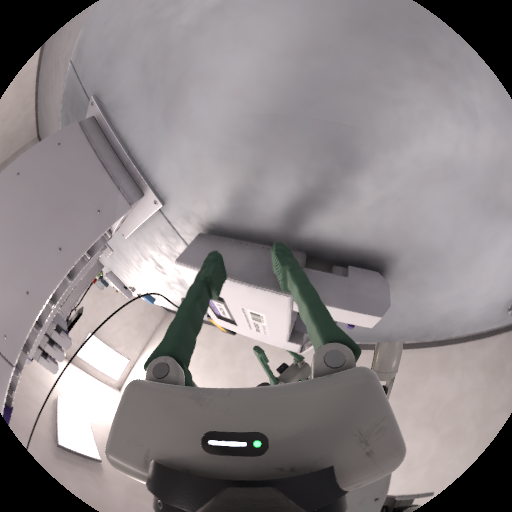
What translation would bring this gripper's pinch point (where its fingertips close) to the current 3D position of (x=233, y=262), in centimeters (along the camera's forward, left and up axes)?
(3.6, 1.9, -0.1)

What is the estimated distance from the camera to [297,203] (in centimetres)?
17.2

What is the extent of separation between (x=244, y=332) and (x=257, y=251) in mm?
189

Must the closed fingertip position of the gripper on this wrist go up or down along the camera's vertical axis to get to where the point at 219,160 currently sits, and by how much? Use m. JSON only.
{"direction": "up", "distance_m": 0.106}

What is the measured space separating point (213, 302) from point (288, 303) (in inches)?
5.41

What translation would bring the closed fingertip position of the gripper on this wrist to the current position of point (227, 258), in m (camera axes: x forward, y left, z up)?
(0.042, 0.027, 0.003)

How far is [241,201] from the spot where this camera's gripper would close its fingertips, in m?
0.072

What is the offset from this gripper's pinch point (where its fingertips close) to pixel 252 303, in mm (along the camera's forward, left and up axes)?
(39, -3, -52)

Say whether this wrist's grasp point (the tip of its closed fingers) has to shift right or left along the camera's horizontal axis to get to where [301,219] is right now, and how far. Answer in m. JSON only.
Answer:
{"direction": "right", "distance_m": 0.055}

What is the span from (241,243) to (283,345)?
8.01 inches

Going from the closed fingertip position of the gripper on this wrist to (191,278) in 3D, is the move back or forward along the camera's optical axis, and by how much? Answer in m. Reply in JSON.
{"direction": "forward", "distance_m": 0.062}

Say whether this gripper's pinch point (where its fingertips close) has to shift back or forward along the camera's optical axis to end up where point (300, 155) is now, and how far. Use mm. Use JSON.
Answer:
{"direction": "back", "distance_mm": 41}

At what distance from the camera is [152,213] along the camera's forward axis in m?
0.273

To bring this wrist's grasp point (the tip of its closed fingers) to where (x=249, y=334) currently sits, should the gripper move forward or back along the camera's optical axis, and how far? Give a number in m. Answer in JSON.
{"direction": "forward", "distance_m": 0.149}

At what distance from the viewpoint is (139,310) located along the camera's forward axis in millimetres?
4324

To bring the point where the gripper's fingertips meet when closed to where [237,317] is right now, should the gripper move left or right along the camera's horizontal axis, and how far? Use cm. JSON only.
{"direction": "left", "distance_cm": 2.2}

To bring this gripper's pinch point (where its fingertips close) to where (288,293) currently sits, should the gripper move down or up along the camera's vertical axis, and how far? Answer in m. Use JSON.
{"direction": "down", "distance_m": 0.031}

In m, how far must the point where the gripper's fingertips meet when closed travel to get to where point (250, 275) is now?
0.025

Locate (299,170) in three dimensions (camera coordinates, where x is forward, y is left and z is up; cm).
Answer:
(14.6, -3.9, 7.6)

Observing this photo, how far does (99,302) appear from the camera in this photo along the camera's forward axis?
3.400m
